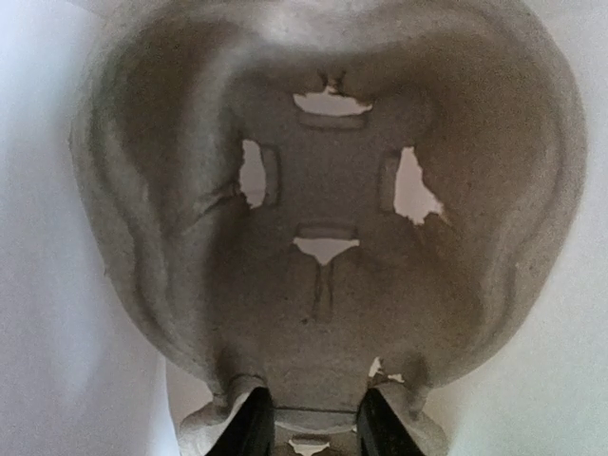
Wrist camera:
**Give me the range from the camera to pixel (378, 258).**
I'd estimate 8.5cm.

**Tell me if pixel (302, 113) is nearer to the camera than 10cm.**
yep

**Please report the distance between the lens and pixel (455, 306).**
8.8cm, roughly.

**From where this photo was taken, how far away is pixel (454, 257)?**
Somewhere near 8.6cm.

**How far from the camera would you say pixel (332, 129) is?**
7.6cm.

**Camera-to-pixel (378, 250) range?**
Close to 8.5cm.

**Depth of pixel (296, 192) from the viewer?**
Approximately 7.9cm.

